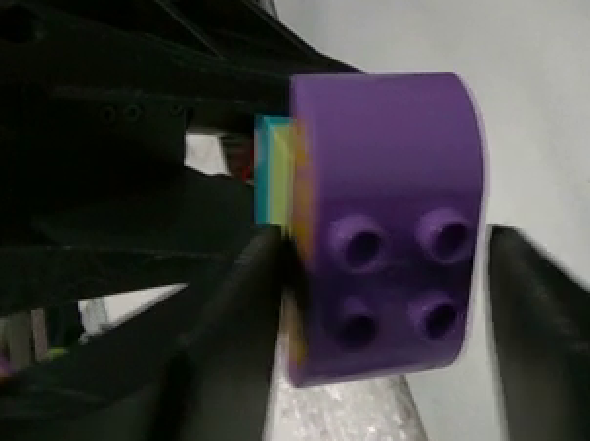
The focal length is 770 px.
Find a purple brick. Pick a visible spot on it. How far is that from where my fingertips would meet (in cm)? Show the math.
Where the fingertips would meet: pixel (384, 239), depth ~ 14.9 cm
Purple brick: pixel (387, 145), depth ~ 13.1 cm
Forward = object depth - fingertip depth = 13.1 - 14.9 = -1.8 cm
Right of the fingertips ~ 0.1 cm
Down from the fingertips ~ -1.8 cm
Distance = sqrt(forward**2 + right**2 + down**2) = sqrt((-1.8)**2 + 0.1**2 + (-1.8)**2) = 2.5 cm
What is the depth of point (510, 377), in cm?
12.0
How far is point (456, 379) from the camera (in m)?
0.400
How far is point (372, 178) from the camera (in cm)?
12.9
